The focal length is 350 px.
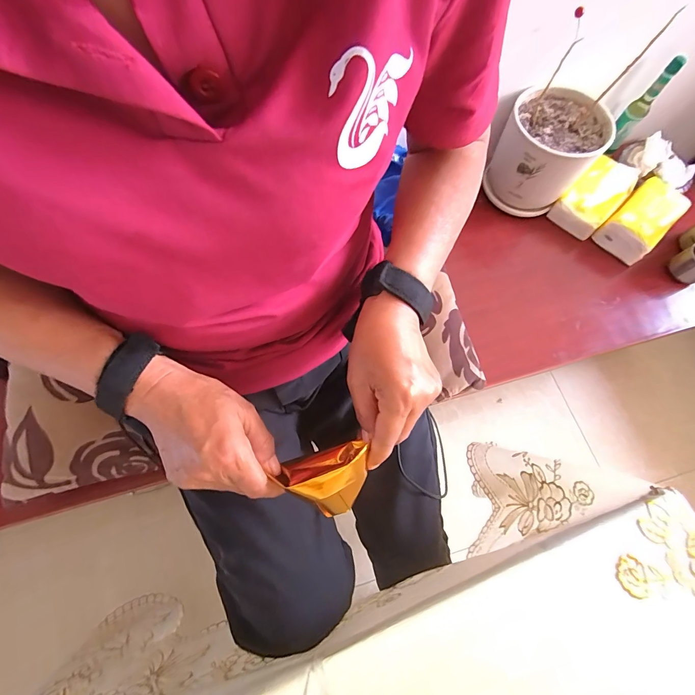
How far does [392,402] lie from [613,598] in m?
0.26

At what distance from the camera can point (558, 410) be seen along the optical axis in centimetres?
86.6

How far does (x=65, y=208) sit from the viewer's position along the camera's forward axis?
152 millimetres

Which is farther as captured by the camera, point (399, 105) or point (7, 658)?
point (7, 658)

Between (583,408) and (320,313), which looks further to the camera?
(583,408)

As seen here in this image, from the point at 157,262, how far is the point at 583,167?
0.70 m

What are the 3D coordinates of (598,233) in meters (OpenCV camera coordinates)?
(0.478, -0.217, 0.663)

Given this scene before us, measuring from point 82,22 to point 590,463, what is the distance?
103.0cm

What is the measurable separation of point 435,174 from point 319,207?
16.3 cm

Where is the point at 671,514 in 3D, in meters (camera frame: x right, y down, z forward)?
(0.287, 0.148, 0.308)

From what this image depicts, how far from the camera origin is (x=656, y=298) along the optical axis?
64.3cm

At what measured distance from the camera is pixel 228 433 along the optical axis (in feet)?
0.84

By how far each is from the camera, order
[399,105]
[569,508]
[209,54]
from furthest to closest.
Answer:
[569,508] > [399,105] > [209,54]

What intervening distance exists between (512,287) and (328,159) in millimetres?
578

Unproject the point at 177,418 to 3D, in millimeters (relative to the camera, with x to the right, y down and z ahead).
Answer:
(-126, 52, 256)

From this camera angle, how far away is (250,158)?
0.16 meters

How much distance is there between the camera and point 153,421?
10.36 inches

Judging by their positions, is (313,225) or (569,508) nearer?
(313,225)

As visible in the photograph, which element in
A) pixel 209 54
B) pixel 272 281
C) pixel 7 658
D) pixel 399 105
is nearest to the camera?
pixel 209 54

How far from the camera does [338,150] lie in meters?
0.17

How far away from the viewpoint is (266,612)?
322mm

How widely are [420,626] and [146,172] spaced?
1.237ft

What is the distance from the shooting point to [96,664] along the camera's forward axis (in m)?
0.45
